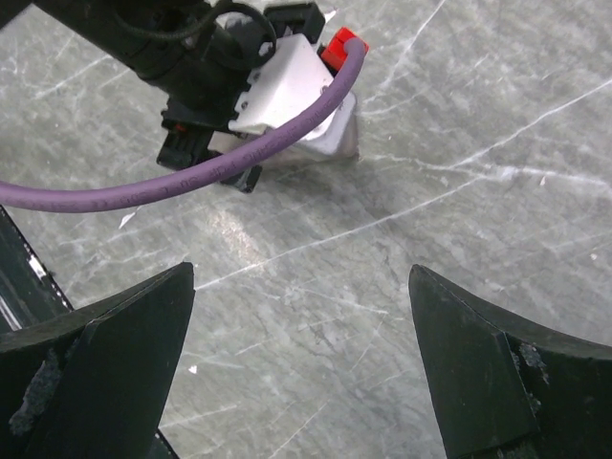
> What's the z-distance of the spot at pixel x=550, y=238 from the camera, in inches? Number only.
13.0
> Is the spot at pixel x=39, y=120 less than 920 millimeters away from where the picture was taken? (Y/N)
Y
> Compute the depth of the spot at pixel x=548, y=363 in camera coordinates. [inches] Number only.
2.4
